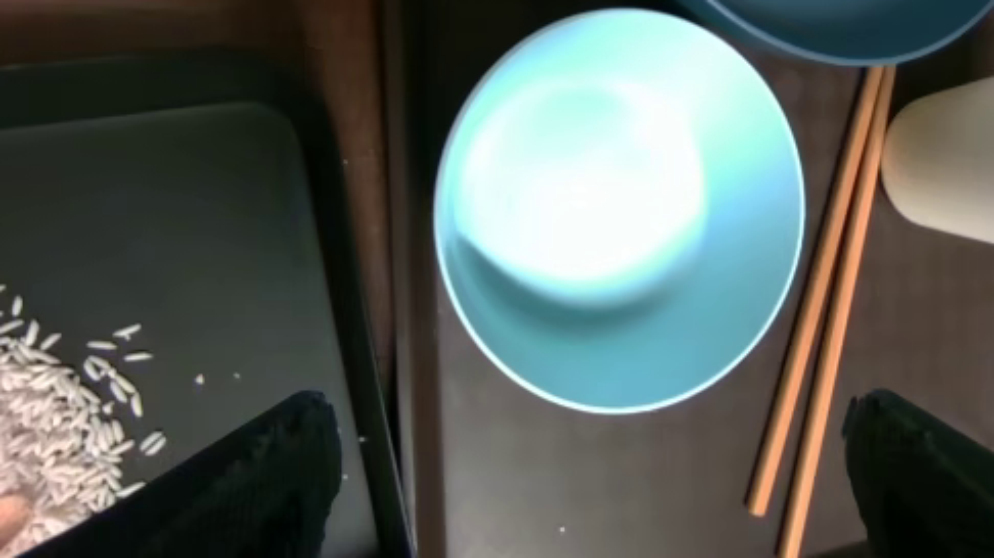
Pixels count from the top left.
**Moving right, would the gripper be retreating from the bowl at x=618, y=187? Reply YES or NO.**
NO

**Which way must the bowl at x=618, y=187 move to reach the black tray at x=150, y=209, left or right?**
Left

